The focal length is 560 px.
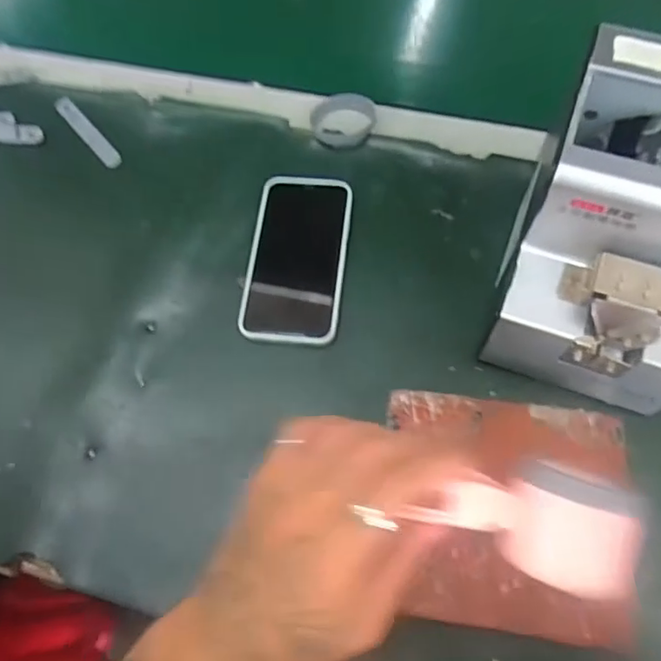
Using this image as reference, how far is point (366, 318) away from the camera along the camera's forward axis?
42.6 centimetres

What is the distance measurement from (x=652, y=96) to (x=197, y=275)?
1.101 feet

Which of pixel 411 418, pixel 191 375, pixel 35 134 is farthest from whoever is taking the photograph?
pixel 35 134

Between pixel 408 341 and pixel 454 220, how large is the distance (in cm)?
11.4

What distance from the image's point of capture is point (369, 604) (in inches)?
10.54

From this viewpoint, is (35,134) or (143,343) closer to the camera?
(143,343)

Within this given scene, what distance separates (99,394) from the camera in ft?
1.360

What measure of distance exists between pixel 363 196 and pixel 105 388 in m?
0.254

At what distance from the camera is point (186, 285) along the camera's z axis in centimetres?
44.9

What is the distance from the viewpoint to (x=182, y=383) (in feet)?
1.361

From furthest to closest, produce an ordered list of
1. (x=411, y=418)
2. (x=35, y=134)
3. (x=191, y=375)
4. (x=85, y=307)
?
(x=35, y=134), (x=85, y=307), (x=191, y=375), (x=411, y=418)

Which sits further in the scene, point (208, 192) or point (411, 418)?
point (208, 192)

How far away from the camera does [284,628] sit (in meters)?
0.257

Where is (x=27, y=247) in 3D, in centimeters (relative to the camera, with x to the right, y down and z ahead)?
(-26.4, -7.2, 48.4)

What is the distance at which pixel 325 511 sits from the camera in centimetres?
25.7

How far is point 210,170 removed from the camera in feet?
1.611

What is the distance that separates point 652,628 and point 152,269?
45.0 cm

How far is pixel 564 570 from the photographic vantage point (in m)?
0.268

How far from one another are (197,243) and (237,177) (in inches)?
2.65

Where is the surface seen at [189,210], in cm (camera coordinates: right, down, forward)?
(-12.2, -10.3, 48.0)

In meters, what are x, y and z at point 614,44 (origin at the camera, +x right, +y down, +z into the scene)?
(0.167, -0.168, 0.327)

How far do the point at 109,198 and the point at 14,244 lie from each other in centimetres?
9.0

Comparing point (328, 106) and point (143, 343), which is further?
point (328, 106)
